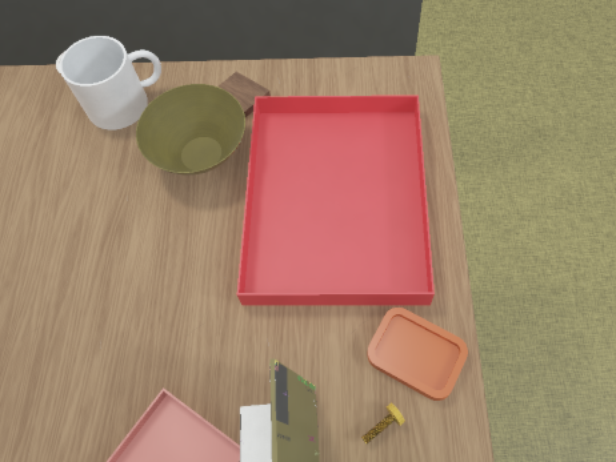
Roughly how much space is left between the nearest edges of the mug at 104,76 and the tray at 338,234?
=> 147 mm.
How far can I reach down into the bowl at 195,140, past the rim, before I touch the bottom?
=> 66 mm.
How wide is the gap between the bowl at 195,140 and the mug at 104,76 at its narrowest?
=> 46 mm.
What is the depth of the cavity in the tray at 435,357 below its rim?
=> 8 mm.
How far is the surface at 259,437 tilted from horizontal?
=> 0 degrees.
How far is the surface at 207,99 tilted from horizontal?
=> 60 degrees.
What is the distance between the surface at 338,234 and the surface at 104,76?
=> 428 mm.
